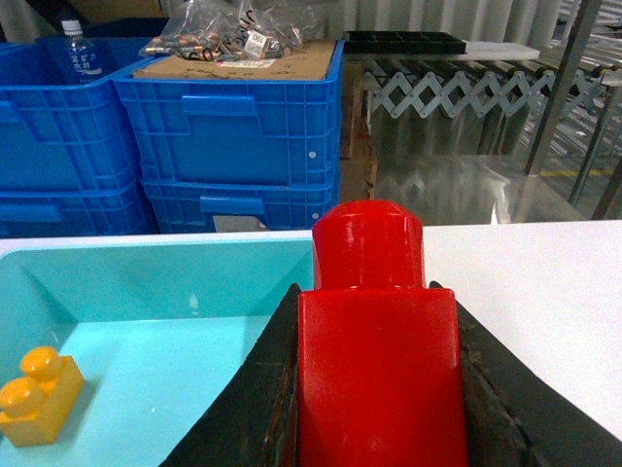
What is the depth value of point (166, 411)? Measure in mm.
About 349 mm.

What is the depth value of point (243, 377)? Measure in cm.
About 6.9 cm.

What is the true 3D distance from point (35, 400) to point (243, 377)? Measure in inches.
About 13.0 in.

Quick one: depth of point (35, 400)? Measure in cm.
About 30.5 cm.

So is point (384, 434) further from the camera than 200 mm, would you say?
No.

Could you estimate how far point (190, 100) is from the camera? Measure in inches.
About 21.2 in.

